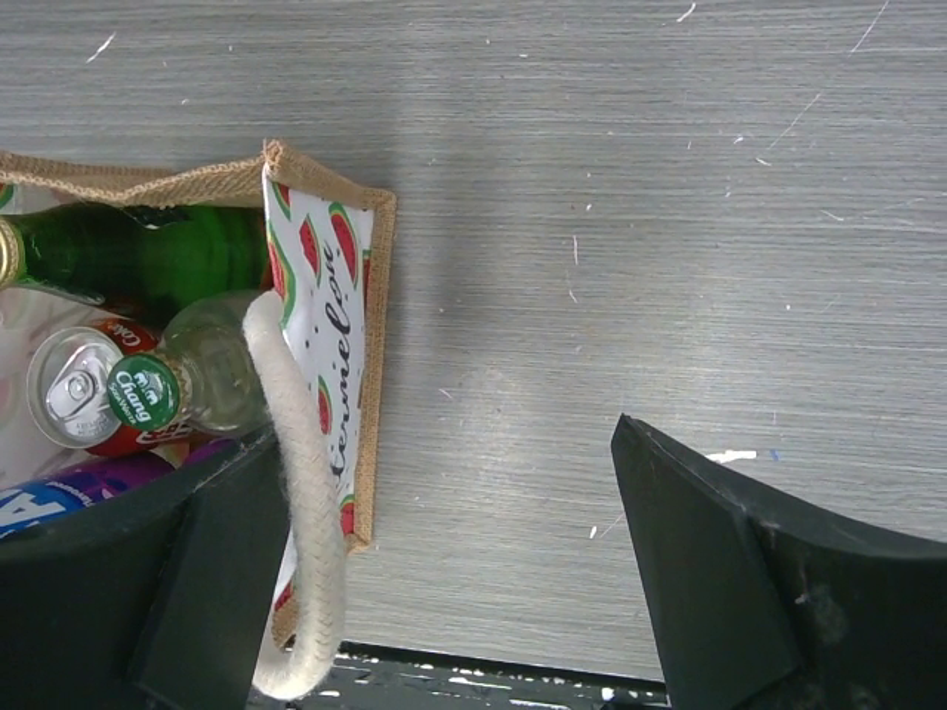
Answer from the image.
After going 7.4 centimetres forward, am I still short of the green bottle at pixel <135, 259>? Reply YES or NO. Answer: YES
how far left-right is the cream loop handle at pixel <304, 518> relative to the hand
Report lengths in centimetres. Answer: 3.3 to the left
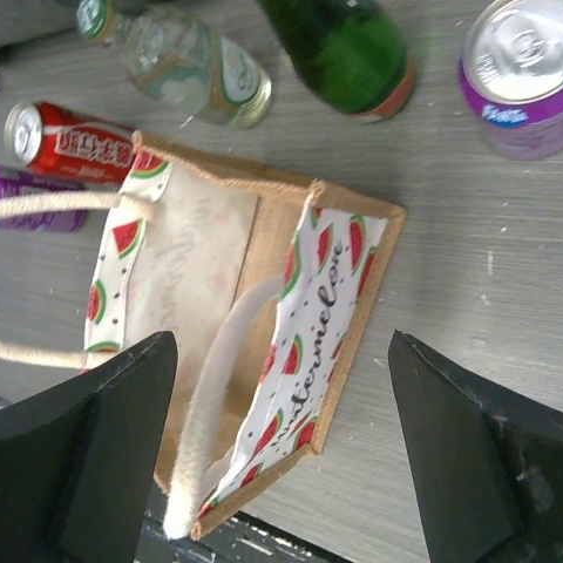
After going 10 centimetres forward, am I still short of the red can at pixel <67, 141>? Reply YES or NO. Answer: YES
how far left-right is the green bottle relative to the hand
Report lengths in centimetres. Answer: 3.5 to the right
